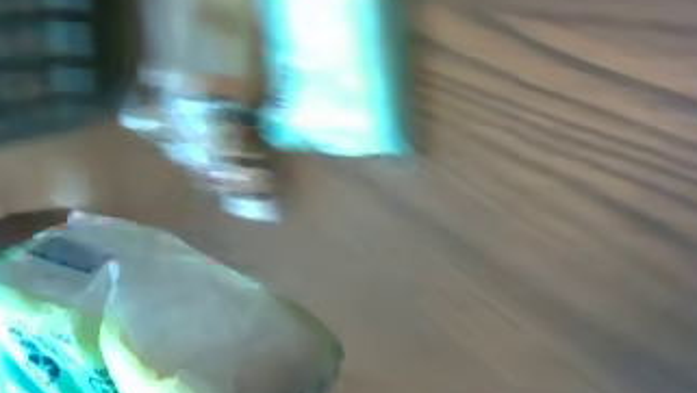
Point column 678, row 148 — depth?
17.9 centimetres from the camera.
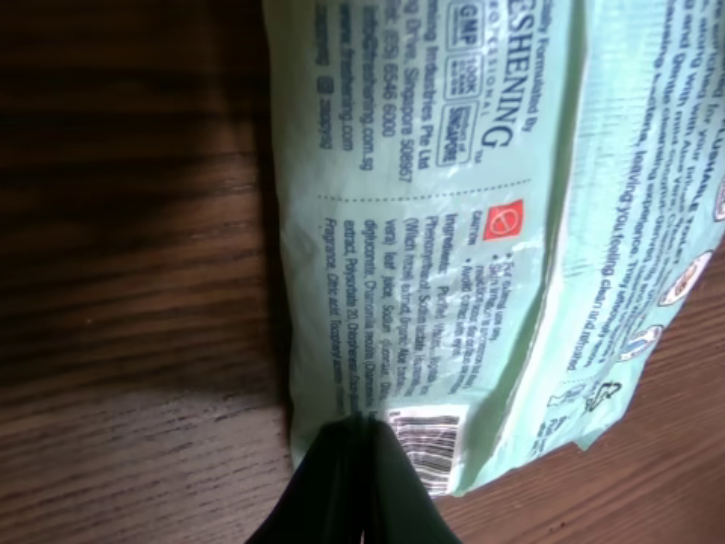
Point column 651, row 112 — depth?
6.6 centimetres from the camera.
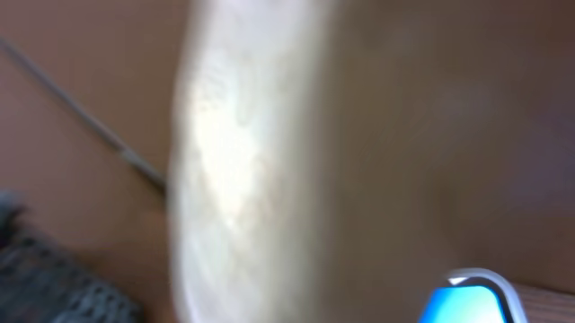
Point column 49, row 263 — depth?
35.5 centimetres from the camera.
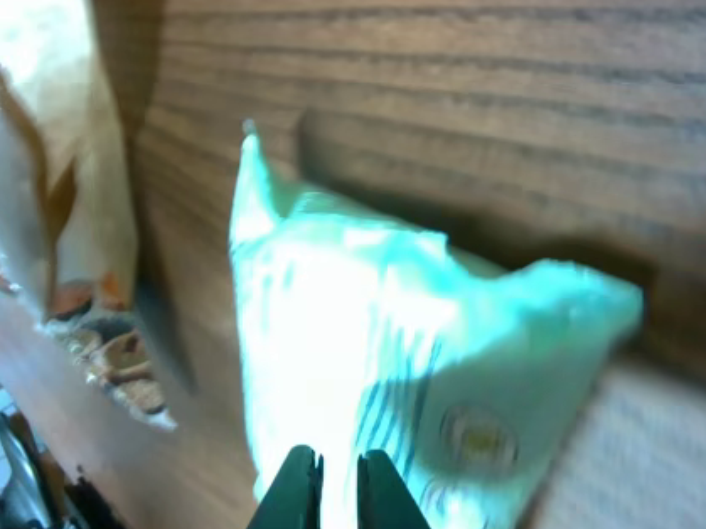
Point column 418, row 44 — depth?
9.6 centimetres from the camera.
